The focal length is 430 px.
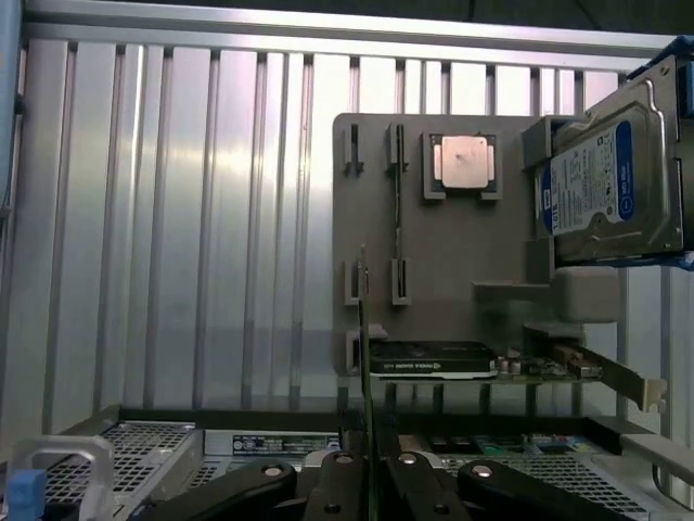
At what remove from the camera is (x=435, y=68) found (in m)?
0.369

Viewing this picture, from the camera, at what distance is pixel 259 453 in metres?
0.332

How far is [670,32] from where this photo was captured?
1.293m

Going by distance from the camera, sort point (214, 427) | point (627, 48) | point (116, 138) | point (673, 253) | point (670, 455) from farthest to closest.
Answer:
1. point (627, 48)
2. point (116, 138)
3. point (214, 427)
4. point (670, 455)
5. point (673, 253)

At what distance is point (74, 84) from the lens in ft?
1.162

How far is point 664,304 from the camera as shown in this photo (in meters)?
0.371

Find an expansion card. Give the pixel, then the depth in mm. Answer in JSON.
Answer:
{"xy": [434, 359], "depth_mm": 277}

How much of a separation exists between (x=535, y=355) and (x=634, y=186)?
0.155m

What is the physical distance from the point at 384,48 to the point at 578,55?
17.4cm

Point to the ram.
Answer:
(365, 347)

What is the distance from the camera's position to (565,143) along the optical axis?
306 millimetres

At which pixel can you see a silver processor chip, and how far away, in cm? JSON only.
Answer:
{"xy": [466, 163], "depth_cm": 34.3}

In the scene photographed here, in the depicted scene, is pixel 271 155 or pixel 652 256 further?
pixel 271 155

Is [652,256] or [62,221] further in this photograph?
[62,221]

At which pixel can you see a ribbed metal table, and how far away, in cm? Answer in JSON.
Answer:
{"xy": [164, 240], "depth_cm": 35.1}

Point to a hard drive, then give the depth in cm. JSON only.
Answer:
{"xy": [607, 185], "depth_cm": 26.1}

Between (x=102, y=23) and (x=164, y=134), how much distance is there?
0.371 feet

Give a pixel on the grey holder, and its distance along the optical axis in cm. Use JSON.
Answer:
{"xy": [455, 272], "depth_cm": 35.2}

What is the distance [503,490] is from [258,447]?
27.7 centimetres

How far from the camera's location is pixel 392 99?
14.39 inches

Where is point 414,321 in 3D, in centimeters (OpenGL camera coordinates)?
(5.6, -4.6, -34.8)

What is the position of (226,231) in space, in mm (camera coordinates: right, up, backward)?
(-100, 28, -354)

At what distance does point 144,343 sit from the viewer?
1.134 ft
